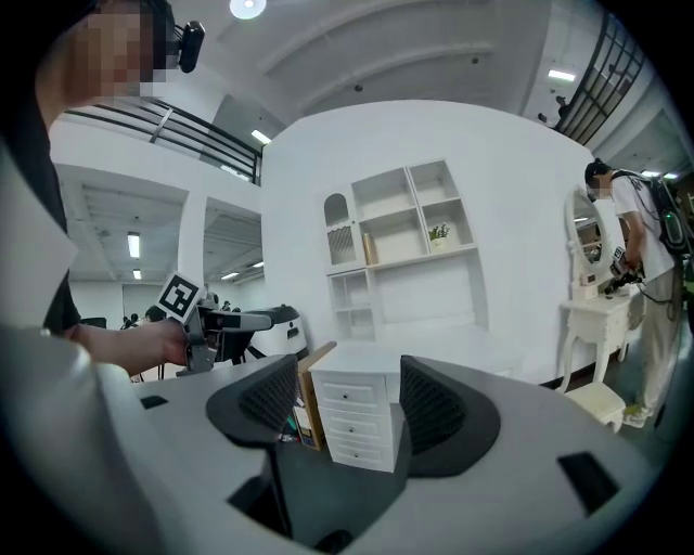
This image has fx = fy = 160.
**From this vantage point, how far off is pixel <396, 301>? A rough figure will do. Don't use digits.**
forty-nine inches

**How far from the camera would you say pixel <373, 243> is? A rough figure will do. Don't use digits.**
forty-seven inches

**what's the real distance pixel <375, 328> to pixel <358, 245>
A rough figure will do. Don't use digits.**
twenty-two inches

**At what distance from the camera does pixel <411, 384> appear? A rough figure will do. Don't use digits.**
three inches

